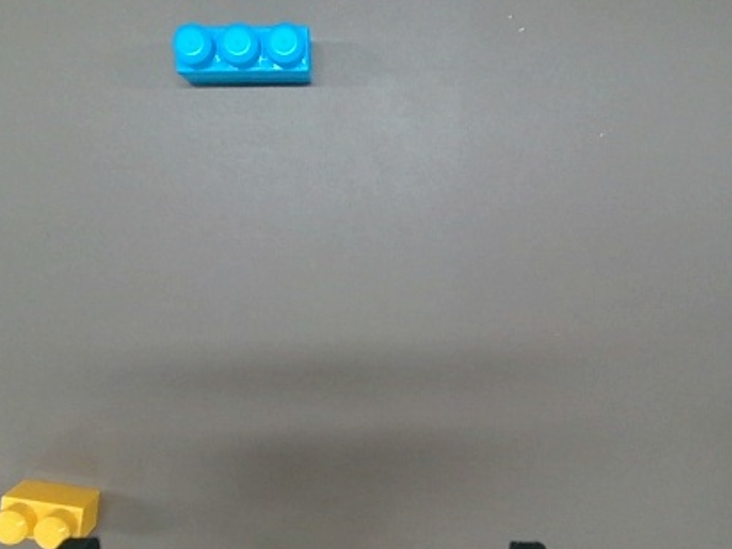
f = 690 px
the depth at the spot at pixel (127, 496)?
Looks like 550 millimetres.
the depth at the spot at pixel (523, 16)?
Looks like 529 millimetres.
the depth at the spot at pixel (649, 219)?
Looks like 544 millimetres.
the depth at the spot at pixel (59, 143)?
Looks like 526 millimetres.
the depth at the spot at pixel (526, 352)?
Looks like 550 millimetres.
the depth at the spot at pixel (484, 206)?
Looks like 540 millimetres.
